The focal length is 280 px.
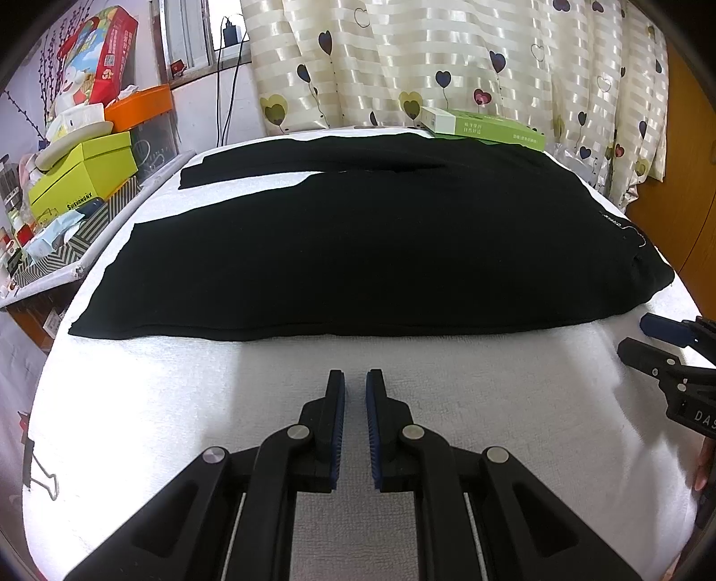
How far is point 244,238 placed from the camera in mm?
195

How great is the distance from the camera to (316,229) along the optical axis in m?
0.194

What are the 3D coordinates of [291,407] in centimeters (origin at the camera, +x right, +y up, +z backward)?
(-2.9, -4.7, -11.9)

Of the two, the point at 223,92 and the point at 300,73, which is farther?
the point at 223,92

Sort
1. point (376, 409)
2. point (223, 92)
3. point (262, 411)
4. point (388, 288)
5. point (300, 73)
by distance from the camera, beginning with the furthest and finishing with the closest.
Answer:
point (223, 92) → point (300, 73) → point (388, 288) → point (262, 411) → point (376, 409)

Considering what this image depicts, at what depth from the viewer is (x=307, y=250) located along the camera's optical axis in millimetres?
178

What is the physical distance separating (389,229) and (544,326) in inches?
4.89

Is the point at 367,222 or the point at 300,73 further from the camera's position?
the point at 300,73

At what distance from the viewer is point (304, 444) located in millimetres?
73

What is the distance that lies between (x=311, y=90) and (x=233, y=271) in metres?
0.490

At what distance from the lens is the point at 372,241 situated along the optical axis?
0.181 meters

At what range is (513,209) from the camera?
210mm

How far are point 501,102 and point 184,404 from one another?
82.3cm

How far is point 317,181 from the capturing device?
254mm

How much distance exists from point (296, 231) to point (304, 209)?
0.034 meters

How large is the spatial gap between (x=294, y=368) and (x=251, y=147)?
0.378 m

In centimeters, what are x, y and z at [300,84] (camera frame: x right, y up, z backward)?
(-10.6, 44.2, -40.6)

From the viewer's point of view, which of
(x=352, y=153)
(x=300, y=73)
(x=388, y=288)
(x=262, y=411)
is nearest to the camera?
(x=262, y=411)

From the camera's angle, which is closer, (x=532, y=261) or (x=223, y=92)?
(x=532, y=261)

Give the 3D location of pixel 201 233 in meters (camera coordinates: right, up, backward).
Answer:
(-0.133, 0.064, -0.208)

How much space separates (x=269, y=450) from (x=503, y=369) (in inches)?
4.64

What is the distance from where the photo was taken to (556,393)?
0.113 meters

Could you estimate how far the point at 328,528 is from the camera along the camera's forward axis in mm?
83
